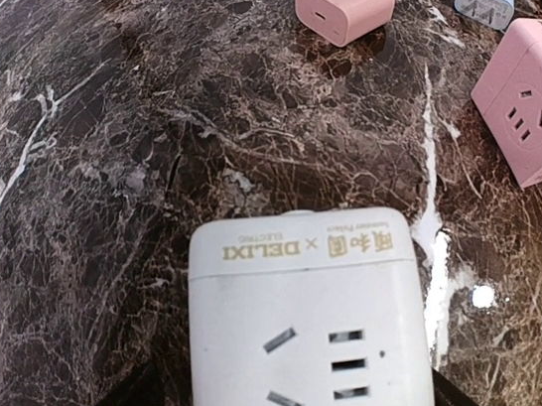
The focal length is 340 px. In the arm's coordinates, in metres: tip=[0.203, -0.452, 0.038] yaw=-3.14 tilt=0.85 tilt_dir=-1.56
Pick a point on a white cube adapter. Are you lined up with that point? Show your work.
White cube adapter: at (310, 347)
Spot straight below the gripper: (286, 383)
Error right in the image ≈ 0.006 m
Error up in the image ≈ 0.011 m
Image right, in the arm's axes = (cos(yaw), sin(yaw)) = (cos(-3.14), sin(-3.14)) = (-1.000, -0.002)
Image up, in the arm's axes = (-sin(yaw), cos(yaw)) = (0.002, -1.000)
Move = error right × image right + error up × image up = 0.006 × (-1.000, -0.002) + 0.011 × (0.002, -1.000) = (-0.006, -0.011) m
New position = tip + move = (0.203, -0.452) + (-0.006, -0.011) = (0.197, -0.463) m
Distance to move = √((-0.006)² + (-0.011)²) = 0.013 m
Lined up (within 0.02 m)? 0.013 < 0.02, so yes
